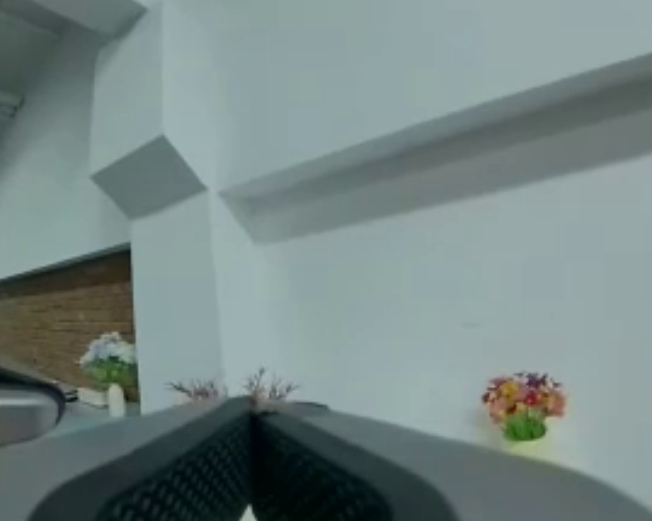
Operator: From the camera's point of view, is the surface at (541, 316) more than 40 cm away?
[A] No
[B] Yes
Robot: [B]
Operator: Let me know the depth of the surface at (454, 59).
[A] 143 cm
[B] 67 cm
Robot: [B]
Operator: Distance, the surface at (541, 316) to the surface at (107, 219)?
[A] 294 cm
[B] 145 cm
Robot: [B]
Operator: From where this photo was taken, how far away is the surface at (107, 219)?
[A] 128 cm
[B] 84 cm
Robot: [A]
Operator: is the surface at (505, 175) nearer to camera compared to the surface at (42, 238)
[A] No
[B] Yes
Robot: [B]
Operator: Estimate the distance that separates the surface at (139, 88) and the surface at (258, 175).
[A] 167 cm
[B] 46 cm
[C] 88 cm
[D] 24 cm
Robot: [B]
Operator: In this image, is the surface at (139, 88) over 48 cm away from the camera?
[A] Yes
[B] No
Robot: [A]
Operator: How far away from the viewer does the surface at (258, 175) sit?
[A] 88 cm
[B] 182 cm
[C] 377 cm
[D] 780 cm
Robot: [A]
